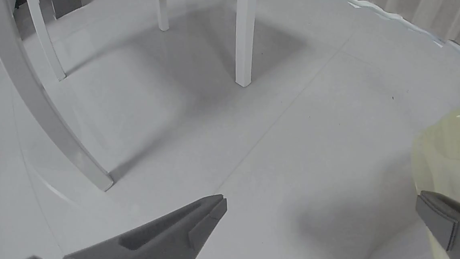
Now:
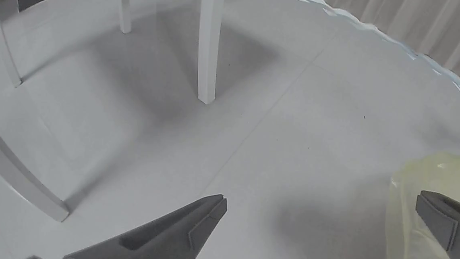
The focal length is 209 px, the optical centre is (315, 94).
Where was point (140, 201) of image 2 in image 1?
[183, 172]
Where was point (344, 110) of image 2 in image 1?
[373, 92]
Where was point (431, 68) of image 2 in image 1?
[458, 54]
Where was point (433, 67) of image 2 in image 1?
out of view
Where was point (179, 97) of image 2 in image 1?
[217, 82]
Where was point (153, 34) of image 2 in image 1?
[189, 31]
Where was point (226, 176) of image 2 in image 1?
[263, 148]
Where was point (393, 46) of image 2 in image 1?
[419, 34]
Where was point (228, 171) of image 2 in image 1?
[265, 144]
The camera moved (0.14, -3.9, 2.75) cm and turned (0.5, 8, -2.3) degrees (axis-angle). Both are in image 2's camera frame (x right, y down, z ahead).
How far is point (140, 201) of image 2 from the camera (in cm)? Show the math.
In image 1: (183, 172)
Lens distortion: too large to triangulate
Depth by eye ≈ 22.3 cm
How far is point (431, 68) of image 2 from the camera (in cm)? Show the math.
In image 1: (458, 54)
Lens distortion: too large to triangulate
Depth by eye ≈ 113.5 cm
